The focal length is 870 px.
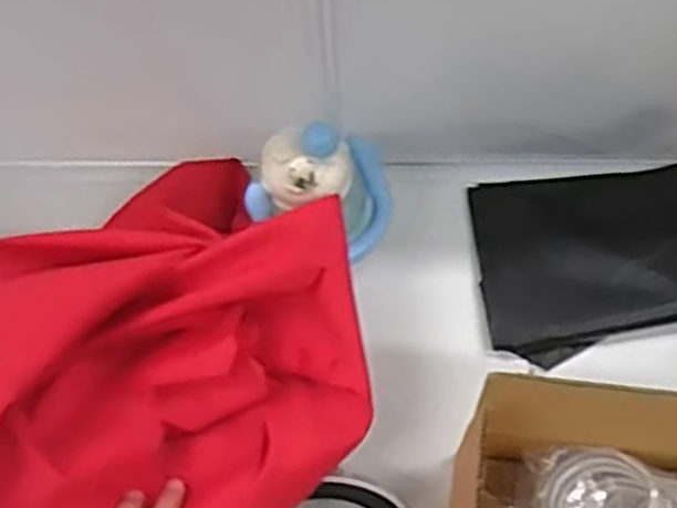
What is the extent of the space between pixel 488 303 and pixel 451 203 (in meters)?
0.117

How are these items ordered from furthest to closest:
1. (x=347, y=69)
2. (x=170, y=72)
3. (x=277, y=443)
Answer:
(x=170, y=72), (x=347, y=69), (x=277, y=443)

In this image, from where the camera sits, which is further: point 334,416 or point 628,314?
point 628,314

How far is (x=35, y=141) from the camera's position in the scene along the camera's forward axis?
1.083 meters

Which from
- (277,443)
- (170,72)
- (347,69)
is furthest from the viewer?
(170,72)

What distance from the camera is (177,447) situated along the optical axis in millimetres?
718

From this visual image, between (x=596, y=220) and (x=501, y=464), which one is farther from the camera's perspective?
(x=596, y=220)

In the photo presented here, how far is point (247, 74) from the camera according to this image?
3.461 feet

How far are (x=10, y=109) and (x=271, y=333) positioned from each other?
20.81 inches

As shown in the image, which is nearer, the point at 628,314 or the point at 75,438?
the point at 75,438

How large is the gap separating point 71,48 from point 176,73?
121mm

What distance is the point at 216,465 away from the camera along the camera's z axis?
704mm

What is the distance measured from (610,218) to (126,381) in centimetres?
47.3

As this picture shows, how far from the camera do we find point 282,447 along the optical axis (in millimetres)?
684

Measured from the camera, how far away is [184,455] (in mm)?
718

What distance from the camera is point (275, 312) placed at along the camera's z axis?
0.716 metres

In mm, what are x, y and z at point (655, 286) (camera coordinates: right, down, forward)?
(301, 31, 803)

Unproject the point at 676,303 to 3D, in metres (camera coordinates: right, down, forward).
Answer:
(0.315, 0.047, 0.785)

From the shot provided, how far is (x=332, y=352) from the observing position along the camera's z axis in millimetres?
715

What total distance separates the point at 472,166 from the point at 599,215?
0.135m

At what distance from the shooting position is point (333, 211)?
2.358 ft

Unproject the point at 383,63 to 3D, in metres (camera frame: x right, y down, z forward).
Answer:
(0.042, -0.177, 0.801)

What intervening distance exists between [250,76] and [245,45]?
0.128 feet
